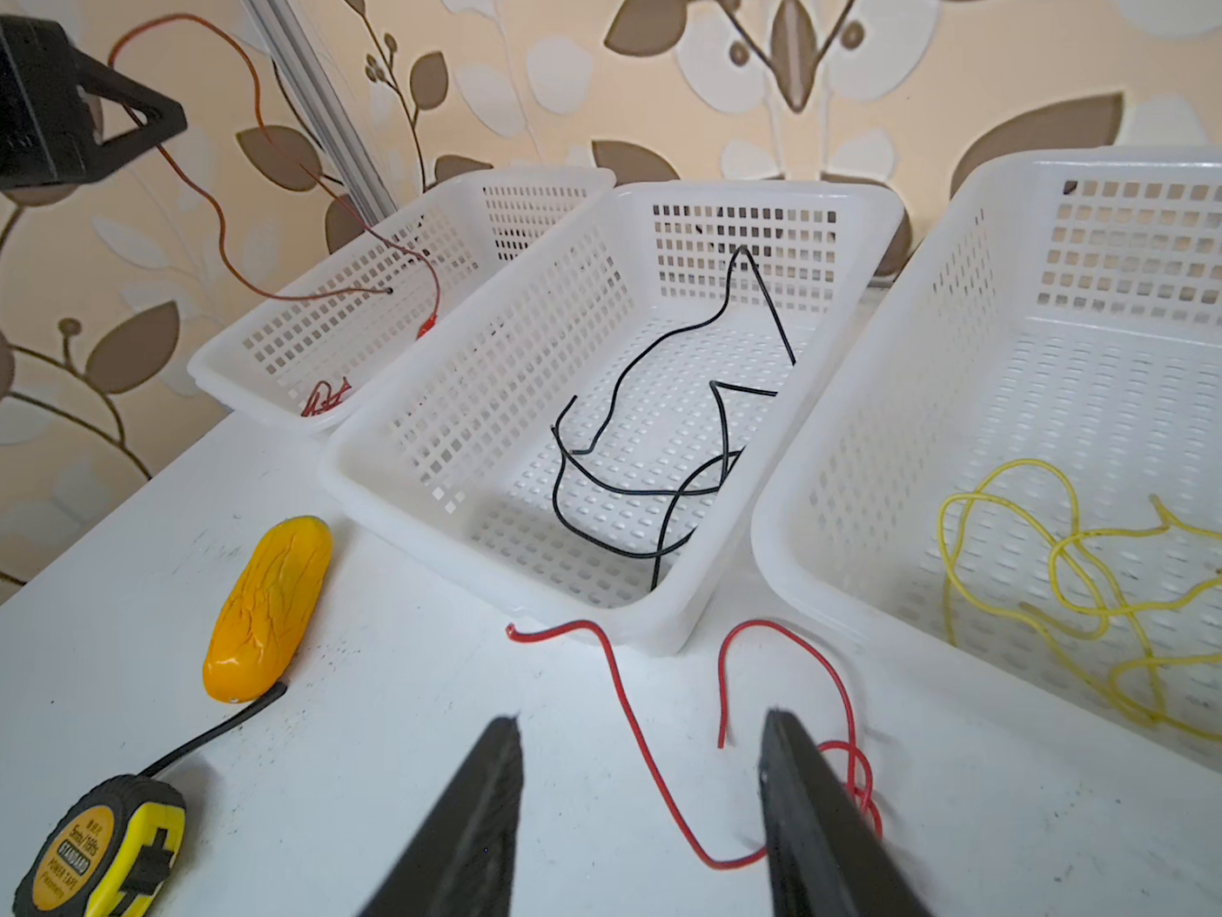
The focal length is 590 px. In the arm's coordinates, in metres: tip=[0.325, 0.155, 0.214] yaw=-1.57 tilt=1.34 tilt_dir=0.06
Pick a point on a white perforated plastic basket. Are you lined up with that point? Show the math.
White perforated plastic basket: at (442, 455)
Going straight down, the gripper lands: below the image
Error right in the image ≈ -0.178 m
Error up in the image ≈ 0.259 m
Image right, in the arm's axes = (cos(yaw), sin(yaw)) = (cos(-1.57), sin(-1.57)) = (0.001, -1.000)
Image up, in the arm's axes = (-sin(yaw), cos(yaw)) = (1.000, 0.001)
Move = error right * image right + error up * image up = -0.178 * (0.001, -1.000) + 0.259 * (1.000, 0.001) = (0.259, 0.178) m
Goal = tip + move = (0.325, 0.155) + (0.259, 0.178) = (0.584, 0.333) m
Distance to move = sqrt(0.259^2 + 0.178^2) = 0.314 m
Lined up (within 0.02 m)? 0.314 >= 0.02, so no
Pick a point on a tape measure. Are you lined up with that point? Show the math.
Tape measure: at (100, 869)
Going straight down, the gripper lands: below the image
Error right in the image ≈ -0.312 m
Error up in the image ≈ 0.045 m
Image right, in the arm's axes = (cos(yaw), sin(yaw)) = (cos(-1.57), sin(-1.57)) = (0.001, -1.000)
Image up, in the arm's axes = (-sin(yaw), cos(yaw)) = (1.000, 0.001)
Move = error right * image right + error up * image up = -0.312 * (0.001, -1.000) + 0.045 * (1.000, 0.001) = (0.045, 0.312) m
Goal = tip + move = (0.325, 0.155) + (0.045, 0.312) = (0.370, 0.467) m
Distance to move = sqrt(0.045^2 + 0.312^2) = 0.315 m
Lined up (within 0.02 m)? 0.315 >= 0.02, so no
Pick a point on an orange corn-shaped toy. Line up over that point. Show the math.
Orange corn-shaped toy: at (257, 633)
Going straight down, the gripper lands: below the image
Error right in the image ≈ -0.284 m
Error up in the image ≈ 0.156 m
Image right, in the arm's axes = (cos(yaw), sin(yaw)) = (cos(-1.57), sin(-1.57)) = (0.001, -1.000)
Image up, in the arm's axes = (-sin(yaw), cos(yaw)) = (1.000, 0.001)
Move = error right * image right + error up * image up = -0.284 * (0.001, -1.000) + 0.156 * (1.000, 0.001) = (0.156, 0.284) m
Goal = tip + move = (0.325, 0.155) + (0.156, 0.284) = (0.481, 0.439) m
Distance to move = sqrt(0.156^2 + 0.284^2) = 0.324 m
Already lined up (within 0.02 m)? 0.324 >= 0.02, so no
